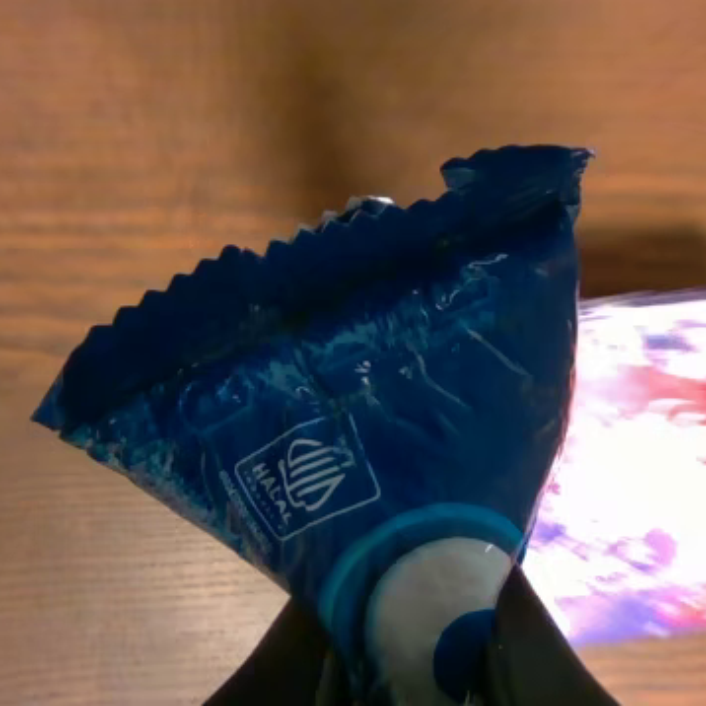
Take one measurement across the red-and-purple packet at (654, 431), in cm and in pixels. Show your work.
Actual size ≈ 12.0 cm
Endpoints: (639, 297), (678, 632)
Size in pixels = √((678 − 639)² + (632 − 297)²) = 337 px
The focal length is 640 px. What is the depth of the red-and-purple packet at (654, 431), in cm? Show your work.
Distance = focal length × actual size ÷ size in pixels = 640 × 12.0 ÷ 337 = 22.8 cm
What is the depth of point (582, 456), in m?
0.214
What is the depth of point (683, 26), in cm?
27.0
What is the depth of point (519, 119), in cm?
26.6
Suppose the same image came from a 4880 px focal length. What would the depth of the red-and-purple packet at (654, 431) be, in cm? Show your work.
Distance = focal length × actual size ÷ size in pixels = 4880 × 12.0 ÷ 337 = 173.8 cm
